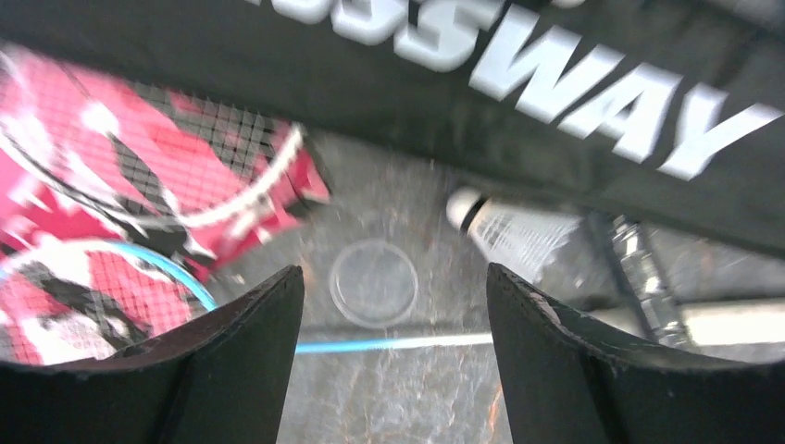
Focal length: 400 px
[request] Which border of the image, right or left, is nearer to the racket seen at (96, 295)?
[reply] left
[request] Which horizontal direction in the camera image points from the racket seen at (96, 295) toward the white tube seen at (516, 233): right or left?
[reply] right
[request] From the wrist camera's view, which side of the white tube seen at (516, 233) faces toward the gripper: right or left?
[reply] left
